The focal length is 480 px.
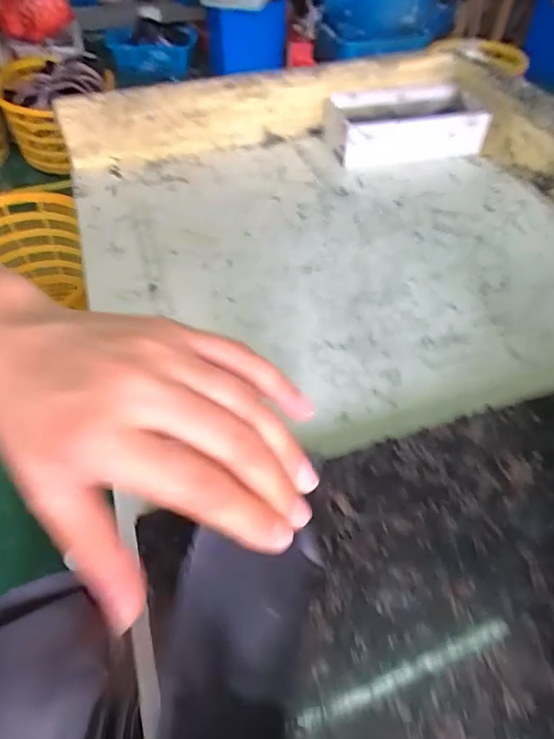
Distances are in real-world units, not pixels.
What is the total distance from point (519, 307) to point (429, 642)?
31.3cm

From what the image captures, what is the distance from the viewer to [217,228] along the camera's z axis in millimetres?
522

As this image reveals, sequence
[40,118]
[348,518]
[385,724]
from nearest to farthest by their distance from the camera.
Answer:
[385,724]
[348,518]
[40,118]

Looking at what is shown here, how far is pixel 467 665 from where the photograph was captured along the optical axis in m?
0.24

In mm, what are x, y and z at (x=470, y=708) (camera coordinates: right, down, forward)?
(90, 158, 227)

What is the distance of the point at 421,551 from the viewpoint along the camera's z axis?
27.5 cm

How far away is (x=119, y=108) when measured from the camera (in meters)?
0.56

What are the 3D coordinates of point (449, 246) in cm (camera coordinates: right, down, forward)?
(17.9, -12.8, 49.7)

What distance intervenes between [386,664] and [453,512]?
9.5 cm

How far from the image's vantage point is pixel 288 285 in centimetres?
46.5

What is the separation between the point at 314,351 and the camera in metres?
0.41

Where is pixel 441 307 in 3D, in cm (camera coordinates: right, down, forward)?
(15.1, -5.7, 44.1)

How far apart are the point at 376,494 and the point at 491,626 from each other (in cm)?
8.8

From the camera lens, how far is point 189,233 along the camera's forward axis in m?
0.51

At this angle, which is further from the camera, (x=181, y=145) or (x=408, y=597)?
(x=181, y=145)

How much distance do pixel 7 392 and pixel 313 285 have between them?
0.32m

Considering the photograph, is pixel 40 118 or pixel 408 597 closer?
pixel 408 597

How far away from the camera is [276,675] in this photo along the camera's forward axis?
0.738 feet

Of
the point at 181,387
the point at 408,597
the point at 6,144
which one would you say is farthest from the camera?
the point at 6,144

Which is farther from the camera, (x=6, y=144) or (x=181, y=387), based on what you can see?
(x=6, y=144)

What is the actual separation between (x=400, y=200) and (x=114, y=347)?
46.5 centimetres

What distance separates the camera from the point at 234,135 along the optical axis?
2.068 feet

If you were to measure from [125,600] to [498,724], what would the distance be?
0.18m
